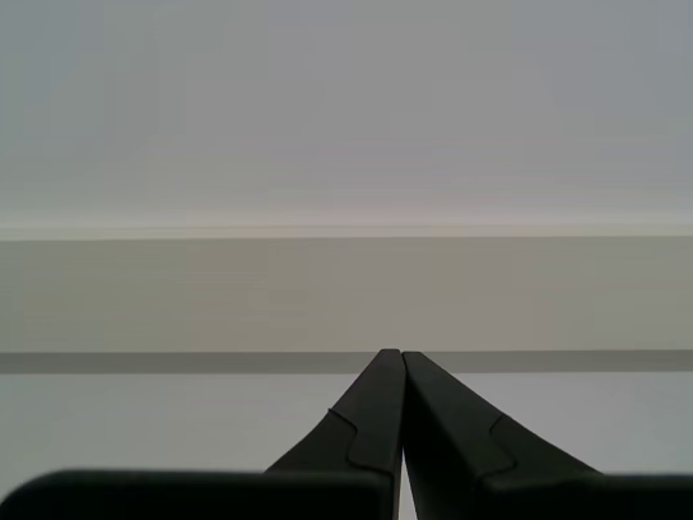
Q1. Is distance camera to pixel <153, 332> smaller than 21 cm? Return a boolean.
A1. false

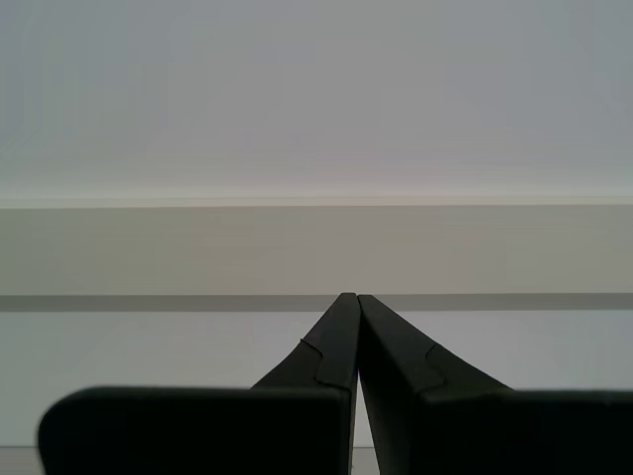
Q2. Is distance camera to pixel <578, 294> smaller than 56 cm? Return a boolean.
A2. true

